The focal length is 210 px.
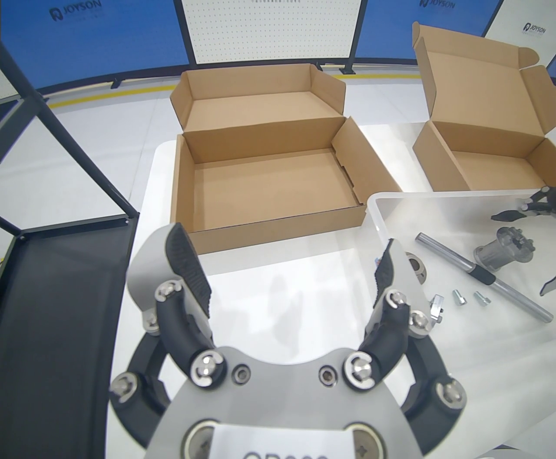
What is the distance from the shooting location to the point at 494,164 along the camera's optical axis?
1.435 feet

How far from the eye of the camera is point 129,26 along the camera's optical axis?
1360 mm

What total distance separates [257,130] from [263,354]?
1.221ft

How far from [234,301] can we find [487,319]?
14.13 inches

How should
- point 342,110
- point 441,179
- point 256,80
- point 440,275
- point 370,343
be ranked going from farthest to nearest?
1. point 256,80
2. point 342,110
3. point 441,179
4. point 440,275
5. point 370,343

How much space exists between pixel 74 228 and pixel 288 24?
2.11 meters

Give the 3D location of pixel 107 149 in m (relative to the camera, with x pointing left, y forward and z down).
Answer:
(1.156, 1.402, -0.576)

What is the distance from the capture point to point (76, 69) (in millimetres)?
1481

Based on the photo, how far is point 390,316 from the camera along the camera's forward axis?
7.6 cm

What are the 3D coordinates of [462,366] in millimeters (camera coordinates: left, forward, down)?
(-242, 241, 172)

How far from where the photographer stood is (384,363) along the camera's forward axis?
0.06 meters

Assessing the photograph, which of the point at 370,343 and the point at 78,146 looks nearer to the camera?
the point at 370,343

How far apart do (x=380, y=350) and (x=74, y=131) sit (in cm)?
226.5

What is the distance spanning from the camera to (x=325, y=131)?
1.408ft

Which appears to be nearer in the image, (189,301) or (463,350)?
(189,301)

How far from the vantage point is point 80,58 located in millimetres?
1427

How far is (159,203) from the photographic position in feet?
1.22

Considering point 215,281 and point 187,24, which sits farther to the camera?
point 187,24

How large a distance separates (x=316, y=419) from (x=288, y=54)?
93.20 inches

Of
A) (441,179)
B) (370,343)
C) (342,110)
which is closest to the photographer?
(370,343)

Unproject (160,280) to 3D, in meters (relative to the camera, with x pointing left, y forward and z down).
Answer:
(0.047, 0.087, 0.021)

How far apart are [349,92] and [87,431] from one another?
240.1cm

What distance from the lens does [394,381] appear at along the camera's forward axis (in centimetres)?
23.7
